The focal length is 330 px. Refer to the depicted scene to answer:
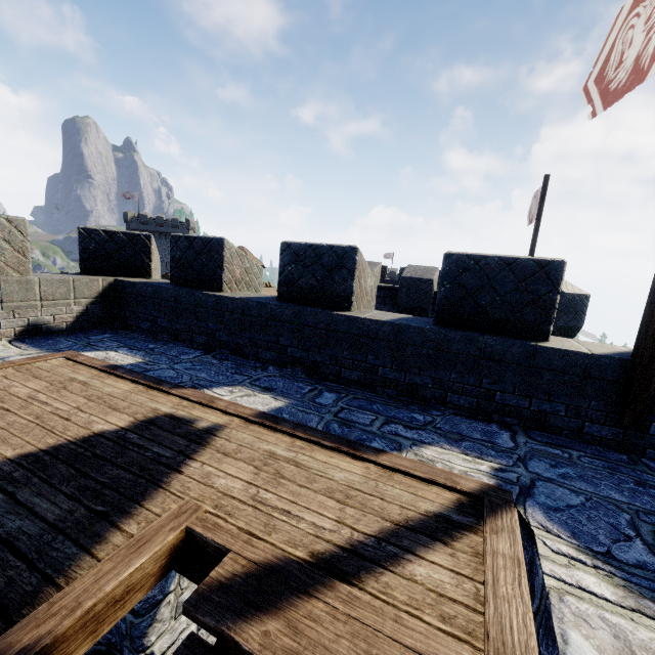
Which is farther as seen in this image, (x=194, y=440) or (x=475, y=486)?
(x=194, y=440)

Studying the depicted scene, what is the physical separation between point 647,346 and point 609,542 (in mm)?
2065

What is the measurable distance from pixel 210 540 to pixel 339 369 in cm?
314

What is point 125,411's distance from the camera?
3449 mm

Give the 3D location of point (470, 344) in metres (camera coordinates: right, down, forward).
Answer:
(1.77, 0.21, 4.05)

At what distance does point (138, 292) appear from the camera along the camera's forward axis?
21.3 feet

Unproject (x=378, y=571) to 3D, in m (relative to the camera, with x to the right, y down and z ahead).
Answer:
(0.29, 1.41, 1.89)

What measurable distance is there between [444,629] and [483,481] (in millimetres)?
1424

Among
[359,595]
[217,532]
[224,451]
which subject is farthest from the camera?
[224,451]

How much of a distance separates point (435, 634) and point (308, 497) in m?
1.13

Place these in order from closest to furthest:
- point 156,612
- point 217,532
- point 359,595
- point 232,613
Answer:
point 232,613 → point 359,595 → point 217,532 → point 156,612

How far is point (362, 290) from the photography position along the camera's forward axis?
5270 millimetres

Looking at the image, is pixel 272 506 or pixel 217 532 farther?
pixel 272 506

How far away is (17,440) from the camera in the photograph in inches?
110

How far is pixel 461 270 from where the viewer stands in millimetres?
4238

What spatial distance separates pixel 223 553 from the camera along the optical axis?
6.13ft

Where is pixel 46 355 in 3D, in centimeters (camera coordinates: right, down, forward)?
(-408, 41, 476)

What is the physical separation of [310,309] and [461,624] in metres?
3.84

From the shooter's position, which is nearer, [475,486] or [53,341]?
[475,486]

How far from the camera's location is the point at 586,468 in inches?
125

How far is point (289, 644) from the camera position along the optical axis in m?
1.43

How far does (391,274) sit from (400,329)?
62.3 meters

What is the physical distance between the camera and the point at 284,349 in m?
5.24
